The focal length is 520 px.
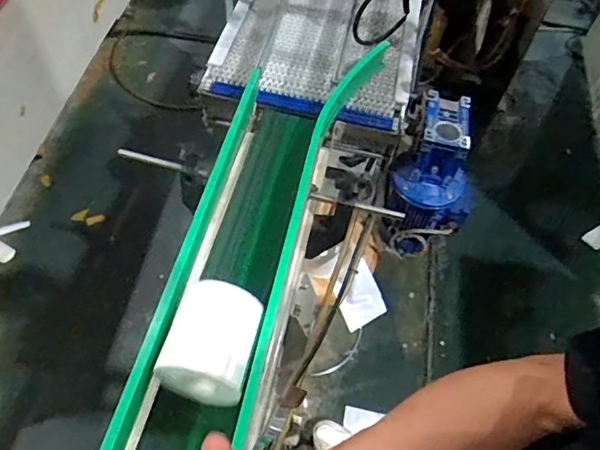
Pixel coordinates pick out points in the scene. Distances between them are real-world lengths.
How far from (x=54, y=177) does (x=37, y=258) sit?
0.976 feet

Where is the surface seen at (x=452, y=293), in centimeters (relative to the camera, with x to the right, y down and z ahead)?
(46.5, 20.8, 157.4)

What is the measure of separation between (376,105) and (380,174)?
150 millimetres

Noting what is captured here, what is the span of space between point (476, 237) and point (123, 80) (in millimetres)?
1588

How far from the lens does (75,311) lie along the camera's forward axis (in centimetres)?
162.9

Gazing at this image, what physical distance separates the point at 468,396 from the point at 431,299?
1.258 metres

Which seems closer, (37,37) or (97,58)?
(37,37)

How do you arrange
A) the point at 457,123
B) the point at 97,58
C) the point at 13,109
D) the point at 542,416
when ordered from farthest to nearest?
the point at 97,58 → the point at 13,109 → the point at 457,123 → the point at 542,416

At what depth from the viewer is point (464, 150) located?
96.8 centimetres

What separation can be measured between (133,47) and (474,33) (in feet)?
4.595

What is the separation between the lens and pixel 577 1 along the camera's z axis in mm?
2066

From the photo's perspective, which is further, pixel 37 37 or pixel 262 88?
pixel 37 37

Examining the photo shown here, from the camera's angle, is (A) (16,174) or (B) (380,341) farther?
(A) (16,174)

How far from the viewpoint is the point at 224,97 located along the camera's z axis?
100.4 centimetres

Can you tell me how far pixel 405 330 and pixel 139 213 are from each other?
962 millimetres

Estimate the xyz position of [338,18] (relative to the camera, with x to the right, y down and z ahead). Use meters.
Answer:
(0.085, -0.456, 1.141)

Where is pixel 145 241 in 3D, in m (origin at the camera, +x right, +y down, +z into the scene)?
(-0.527, 0.056, 1.758)

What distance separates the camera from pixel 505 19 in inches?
59.78

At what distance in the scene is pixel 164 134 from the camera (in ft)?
6.392

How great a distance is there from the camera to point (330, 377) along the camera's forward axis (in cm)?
146.0

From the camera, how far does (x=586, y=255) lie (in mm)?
1691

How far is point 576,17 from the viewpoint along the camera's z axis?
2.114 meters

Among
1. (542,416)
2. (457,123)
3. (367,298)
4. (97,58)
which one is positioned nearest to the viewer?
(542,416)
